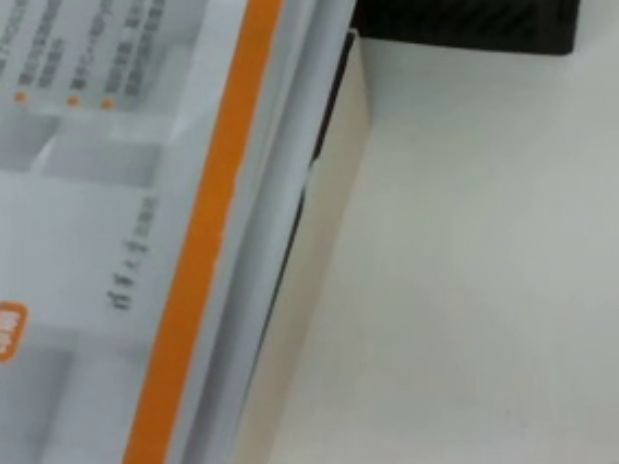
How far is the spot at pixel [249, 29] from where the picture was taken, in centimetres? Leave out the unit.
32.7
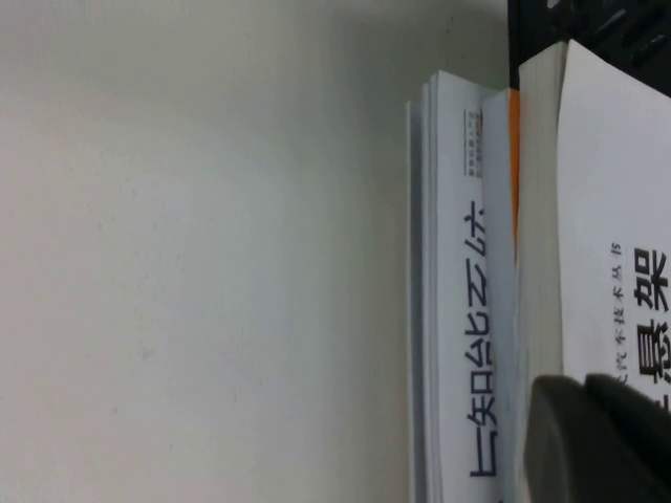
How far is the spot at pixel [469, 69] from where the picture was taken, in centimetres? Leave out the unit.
33.4
